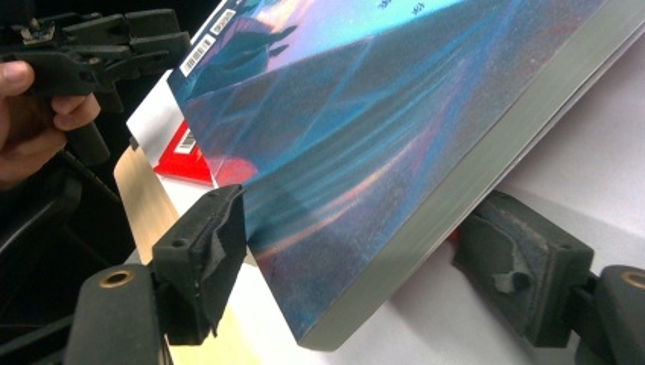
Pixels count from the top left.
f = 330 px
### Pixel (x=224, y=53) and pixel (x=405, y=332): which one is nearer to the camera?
pixel (x=405, y=332)

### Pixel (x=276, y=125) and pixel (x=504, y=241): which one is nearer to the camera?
pixel (x=504, y=241)

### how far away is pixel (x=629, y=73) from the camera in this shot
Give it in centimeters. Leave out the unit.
10.2

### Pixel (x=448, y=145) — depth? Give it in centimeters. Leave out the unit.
8.7

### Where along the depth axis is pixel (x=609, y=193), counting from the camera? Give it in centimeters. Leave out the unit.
9.0

